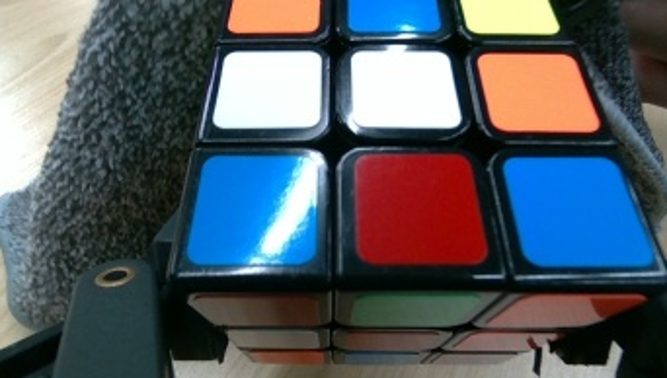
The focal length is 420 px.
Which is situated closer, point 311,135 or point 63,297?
point 311,135

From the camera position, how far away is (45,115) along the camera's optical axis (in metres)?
0.199

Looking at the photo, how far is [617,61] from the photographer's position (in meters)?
0.112

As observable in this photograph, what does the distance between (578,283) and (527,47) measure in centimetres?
3.4

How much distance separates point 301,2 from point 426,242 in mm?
43

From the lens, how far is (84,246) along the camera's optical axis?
0.120 meters

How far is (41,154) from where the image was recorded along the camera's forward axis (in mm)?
184

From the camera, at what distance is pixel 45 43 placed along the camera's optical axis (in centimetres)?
23.5

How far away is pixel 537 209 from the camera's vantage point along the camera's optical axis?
0.161ft

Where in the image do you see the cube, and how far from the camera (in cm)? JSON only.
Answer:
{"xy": [418, 139], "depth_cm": 5.5}

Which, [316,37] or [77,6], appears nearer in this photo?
[316,37]

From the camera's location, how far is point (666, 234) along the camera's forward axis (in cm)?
19.7

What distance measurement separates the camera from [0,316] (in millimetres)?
139

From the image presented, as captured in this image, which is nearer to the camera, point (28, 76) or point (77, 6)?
point (28, 76)

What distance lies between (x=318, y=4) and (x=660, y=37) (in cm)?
12.3

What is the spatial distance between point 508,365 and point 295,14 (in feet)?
0.453

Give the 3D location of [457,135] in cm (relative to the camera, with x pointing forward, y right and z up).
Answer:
(5.5, 1.6, 0.7)

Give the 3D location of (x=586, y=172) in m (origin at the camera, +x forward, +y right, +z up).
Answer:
(0.050, 0.030, 0.002)
